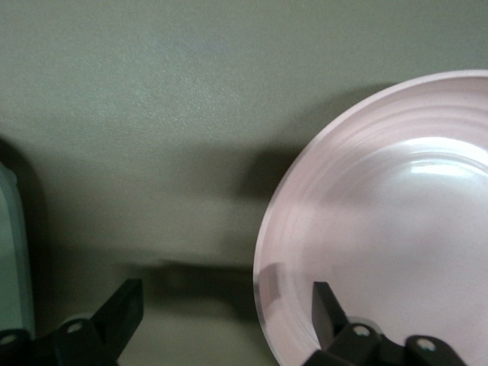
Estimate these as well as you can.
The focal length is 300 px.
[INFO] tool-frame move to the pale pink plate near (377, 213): Right 0.08 m, up 0.05 m and forward 0.01 m.
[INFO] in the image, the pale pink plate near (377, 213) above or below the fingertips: Above.
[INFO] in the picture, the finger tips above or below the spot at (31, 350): Above.
